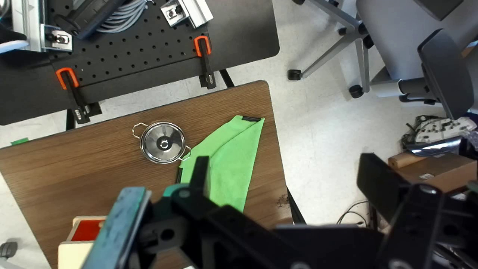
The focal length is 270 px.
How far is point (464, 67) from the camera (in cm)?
67.2
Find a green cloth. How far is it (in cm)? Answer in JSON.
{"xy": [229, 145], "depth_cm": 68.9}
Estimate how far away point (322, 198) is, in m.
1.61
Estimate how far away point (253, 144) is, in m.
0.70
